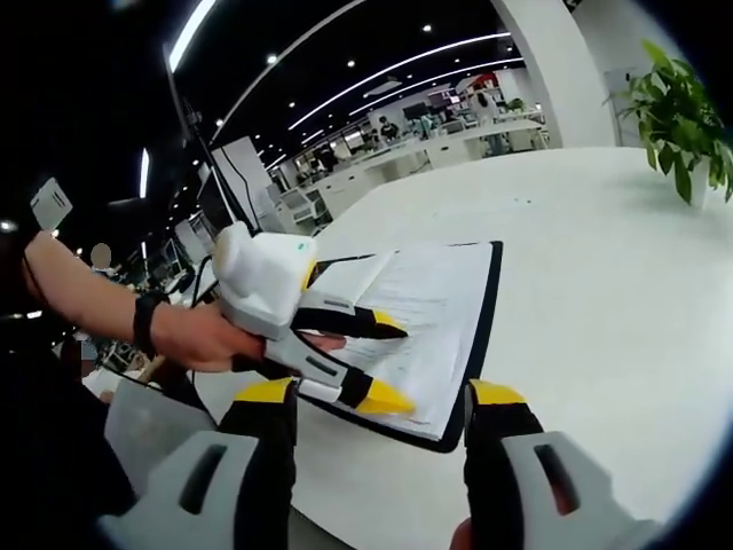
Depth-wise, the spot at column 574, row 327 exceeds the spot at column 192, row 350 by 26 mm.
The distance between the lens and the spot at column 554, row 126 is 1626 mm.
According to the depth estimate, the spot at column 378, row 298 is 360 mm from the camera.
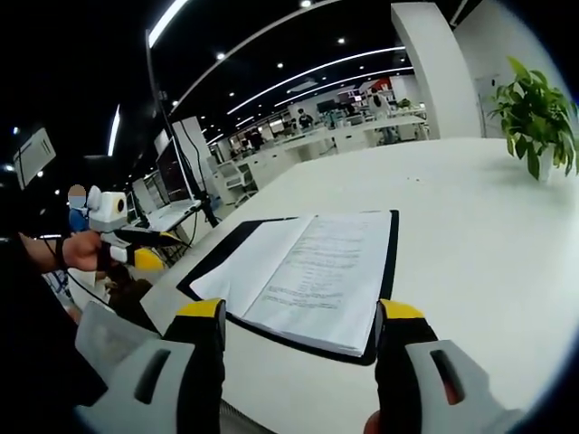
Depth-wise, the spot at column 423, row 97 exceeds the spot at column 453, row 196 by 1556 mm.
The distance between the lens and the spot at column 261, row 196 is 841 mm.
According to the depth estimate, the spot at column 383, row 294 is 220 mm from the camera.
